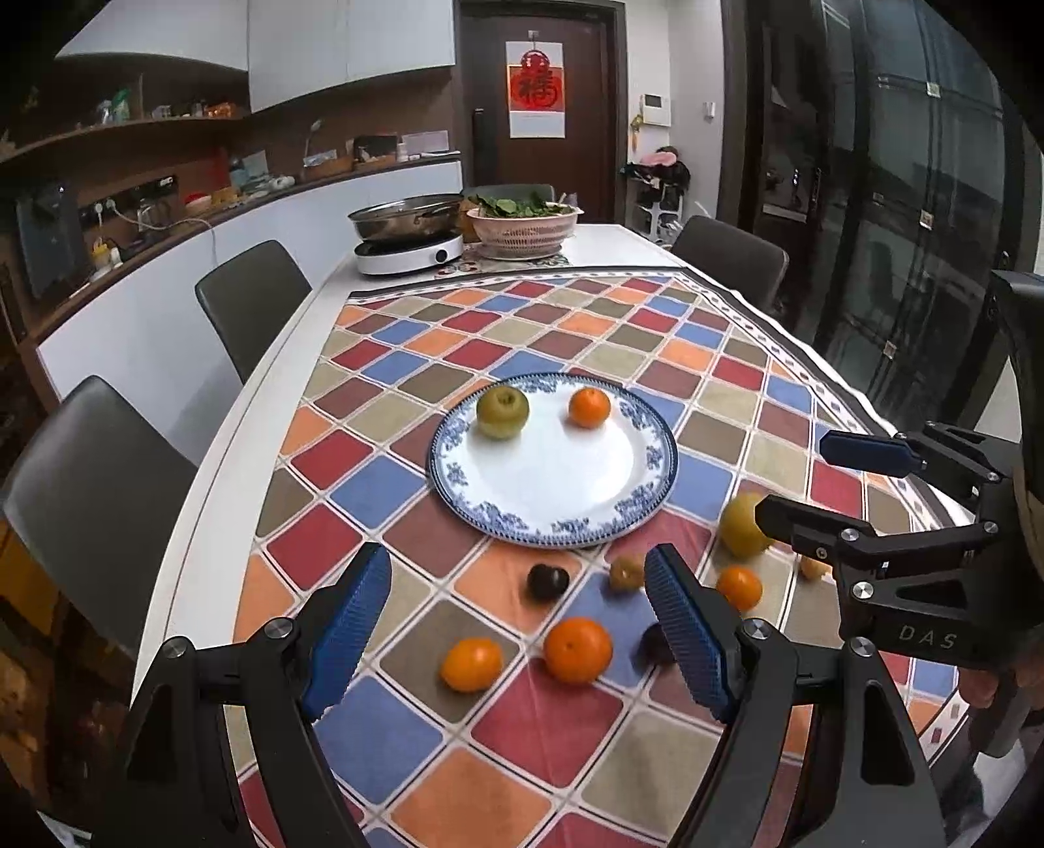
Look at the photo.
1. After a vertical flip (top swapped with bottom), which half of the image would the yellow pear be in, right or left?
Right
2. With only the camera's flash lighting them and equally reflective surfaces, which should I tell someone will look brighter, the small orange located at (588, 407) or the yellow pear?
The yellow pear
3. With one ping from a sonar on the camera, would it pick up the echo off the yellow pear after the one off the small orange located at (588, 407)?
No
4. If this photo were rotated a quarter turn anticlockwise, which part would the yellow pear end up in, top or bottom?
Top
5. If someone claimed the green apple is larger than the blue-and-white plate located at (643, 509), would they be in error?
Yes
6. When sorting by increasing size, is it an error if the green apple comes later than the blue-and-white plate located at (643, 509)?
Yes
